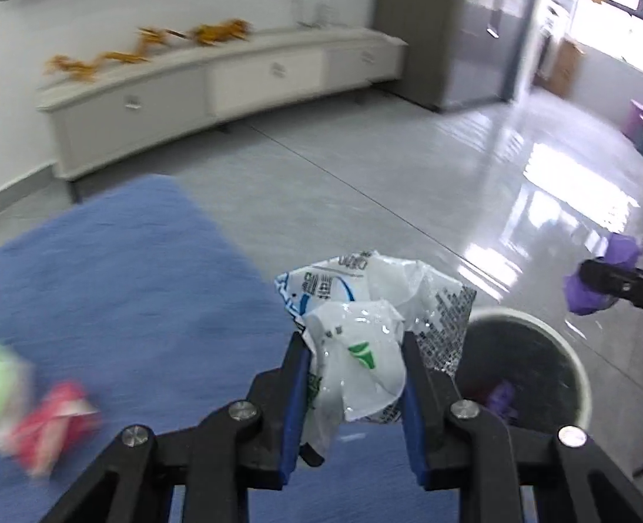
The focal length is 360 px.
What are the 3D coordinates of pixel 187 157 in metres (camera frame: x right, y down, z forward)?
(-0.551, -0.414, 1.353)

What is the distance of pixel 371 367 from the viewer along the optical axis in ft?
0.33

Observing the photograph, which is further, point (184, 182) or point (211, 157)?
point (211, 157)

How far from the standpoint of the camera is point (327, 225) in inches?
44.00

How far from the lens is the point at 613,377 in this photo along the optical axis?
0.72 m

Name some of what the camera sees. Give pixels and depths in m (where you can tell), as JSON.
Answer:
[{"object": "round white-rimmed trash bin", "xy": [565, 357], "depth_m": 0.420}, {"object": "blue rug", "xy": [124, 299], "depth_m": 0.281}, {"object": "crumpled white plastic bag", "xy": [365, 322], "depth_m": 0.111}, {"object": "red wrapper", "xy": [54, 416]}, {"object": "white TV cabinet", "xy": [218, 87], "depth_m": 1.273}]

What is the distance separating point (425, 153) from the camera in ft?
4.94

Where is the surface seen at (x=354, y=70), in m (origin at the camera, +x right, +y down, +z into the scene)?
(0.156, -0.989, 1.684)

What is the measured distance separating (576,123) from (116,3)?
321.7 cm

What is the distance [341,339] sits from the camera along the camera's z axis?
0.11 m

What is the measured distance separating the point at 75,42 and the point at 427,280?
153.4cm

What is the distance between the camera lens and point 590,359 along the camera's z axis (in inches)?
30.41

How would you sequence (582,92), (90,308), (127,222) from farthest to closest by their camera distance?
1. (582,92)
2. (127,222)
3. (90,308)

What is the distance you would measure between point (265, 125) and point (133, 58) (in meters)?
0.70

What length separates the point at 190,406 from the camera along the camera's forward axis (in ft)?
0.73

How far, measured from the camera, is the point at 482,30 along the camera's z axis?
1.64 metres

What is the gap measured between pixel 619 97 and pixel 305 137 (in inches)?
135.09

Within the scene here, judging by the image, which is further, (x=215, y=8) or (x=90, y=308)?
(x=215, y=8)
